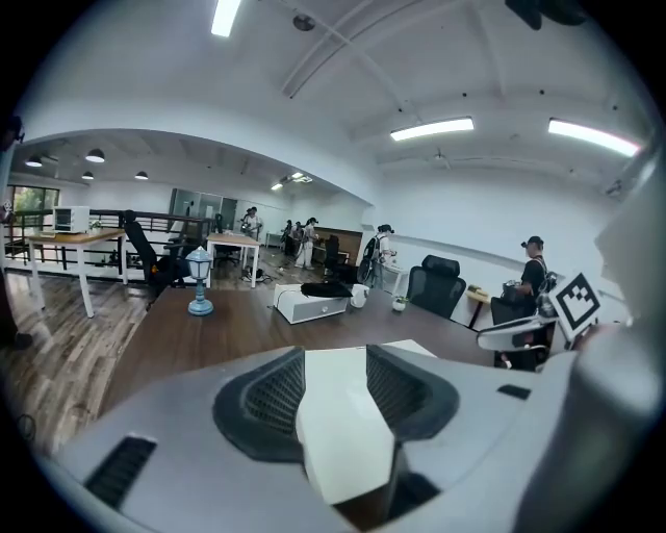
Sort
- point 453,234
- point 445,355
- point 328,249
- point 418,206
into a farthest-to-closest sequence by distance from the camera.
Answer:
point 328,249 → point 418,206 → point 453,234 → point 445,355

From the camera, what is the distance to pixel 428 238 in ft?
9.25

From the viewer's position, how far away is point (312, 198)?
525.0 cm

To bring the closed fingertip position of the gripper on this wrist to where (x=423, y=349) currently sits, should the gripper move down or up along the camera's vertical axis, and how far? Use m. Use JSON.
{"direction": "down", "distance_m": 0.154}

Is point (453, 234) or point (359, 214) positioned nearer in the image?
point (453, 234)

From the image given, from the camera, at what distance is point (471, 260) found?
2276mm

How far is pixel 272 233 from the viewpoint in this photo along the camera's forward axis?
5.24 meters

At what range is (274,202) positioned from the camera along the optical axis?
5.04 metres

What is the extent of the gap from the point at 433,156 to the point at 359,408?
354.7 cm

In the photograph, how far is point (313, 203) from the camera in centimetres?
528.0

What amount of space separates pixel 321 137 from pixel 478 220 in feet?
10.58

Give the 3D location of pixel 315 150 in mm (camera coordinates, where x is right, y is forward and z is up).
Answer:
(-354, 2466, 2159)

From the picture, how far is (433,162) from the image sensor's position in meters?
2.48

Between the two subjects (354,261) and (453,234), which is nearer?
(453,234)

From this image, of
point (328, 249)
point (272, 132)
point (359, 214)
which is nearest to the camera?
point (272, 132)

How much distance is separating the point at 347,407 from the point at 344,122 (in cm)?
389.6

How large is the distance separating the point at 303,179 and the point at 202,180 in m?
3.19

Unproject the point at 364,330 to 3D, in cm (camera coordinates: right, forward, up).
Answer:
(10.2, 51.5, -21.7)

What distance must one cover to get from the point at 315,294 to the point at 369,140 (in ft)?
11.44

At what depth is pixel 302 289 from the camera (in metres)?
0.53

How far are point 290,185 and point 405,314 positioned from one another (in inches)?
229.93

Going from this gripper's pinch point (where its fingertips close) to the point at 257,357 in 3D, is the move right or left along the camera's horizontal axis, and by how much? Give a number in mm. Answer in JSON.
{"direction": "left", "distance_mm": 56}

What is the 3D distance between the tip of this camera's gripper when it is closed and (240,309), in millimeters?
472

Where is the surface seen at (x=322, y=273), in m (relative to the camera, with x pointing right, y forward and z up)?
(-0.357, 4.251, -0.146)

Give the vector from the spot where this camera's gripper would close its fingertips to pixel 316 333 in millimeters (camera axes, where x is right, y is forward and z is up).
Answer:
(-62, 331, -141)

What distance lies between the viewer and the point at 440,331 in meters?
0.59

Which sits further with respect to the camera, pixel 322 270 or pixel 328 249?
pixel 322 270
